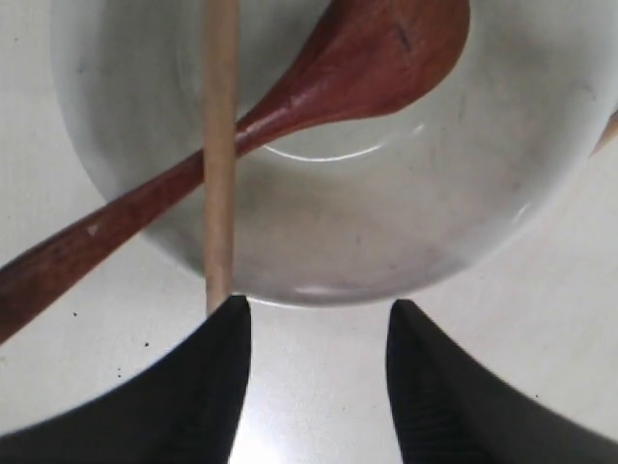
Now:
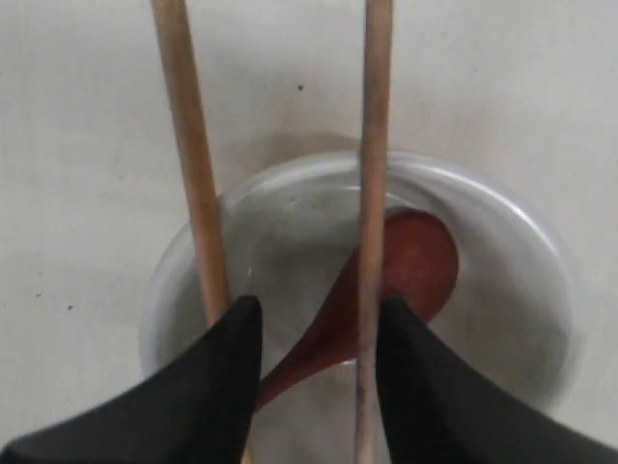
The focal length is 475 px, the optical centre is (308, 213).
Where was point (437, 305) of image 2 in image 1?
[442, 65]
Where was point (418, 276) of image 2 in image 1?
[429, 13]
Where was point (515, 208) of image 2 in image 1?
out of view
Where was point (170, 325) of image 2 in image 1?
[100, 21]
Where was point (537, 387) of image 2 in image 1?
[547, 157]
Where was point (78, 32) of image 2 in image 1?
out of view
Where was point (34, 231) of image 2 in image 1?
out of view
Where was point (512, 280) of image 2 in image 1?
[535, 30]
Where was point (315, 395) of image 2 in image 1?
[280, 192]
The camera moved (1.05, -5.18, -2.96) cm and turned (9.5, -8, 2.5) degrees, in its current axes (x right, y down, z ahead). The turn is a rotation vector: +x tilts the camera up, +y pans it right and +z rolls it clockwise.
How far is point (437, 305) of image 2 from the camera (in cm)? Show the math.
Match in image 1: (442, 65)
Lens distortion: small
With the camera's turn undone = (442, 65) rotated by (-9.5, 8, -2.5) degrees = (505, 136)
Disparity in y = 136 - 305 = -169 px
Pixels from centre = 136 - 213 = -77 px
Depth = (focal length · move down - pixels from centre · move ahead) / disparity = (475 · (-5.18) - (-77) · (-2.96)) / (-169) = (-2460.5 - 227.92) / (-169) = -2688.42 / (-169) = 15.9 cm
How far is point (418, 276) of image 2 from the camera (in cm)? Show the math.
Match in image 1: (429, 13)
Lens distortion: small
With the camera's turn undone = (429, 13) rotated by (-9.5, 8, -2.5) degrees = (487, 88)
Disparity in y = 88 - 276 = -188 px
Pixels from centre = 88 - 213 = -125 px
Depth = (focal length · move down - pixels from centre · move ahead) / disparity = (475 · (-5.18) - (-125) · (-2.96)) / (-188) = (-2460.5 - 370) / (-188) = -2830.5 / (-188) = 15.1 cm
